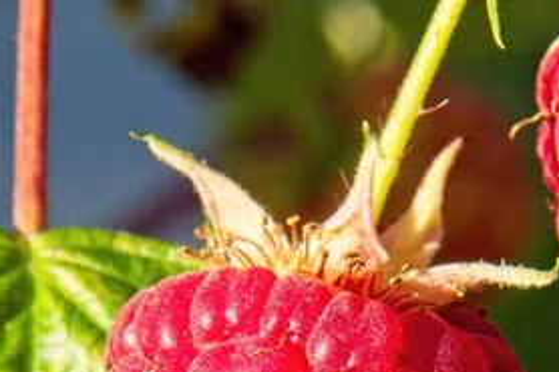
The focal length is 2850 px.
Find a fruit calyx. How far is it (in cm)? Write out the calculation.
Location: (344, 236)
Edge pixels: (143, 139), (553, 280)
Size in pixels = sqrt((553 - 143)^2 + (280 - 139)^2) = 434 px
Physical size: about 2.1 cm
Distance from the camera = focal length * physical size / size in pixels = 2850 * 2.1 / 434 = 13.8 cm
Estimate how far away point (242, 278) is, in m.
0.134
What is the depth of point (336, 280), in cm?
13.6
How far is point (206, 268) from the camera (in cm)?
13.9
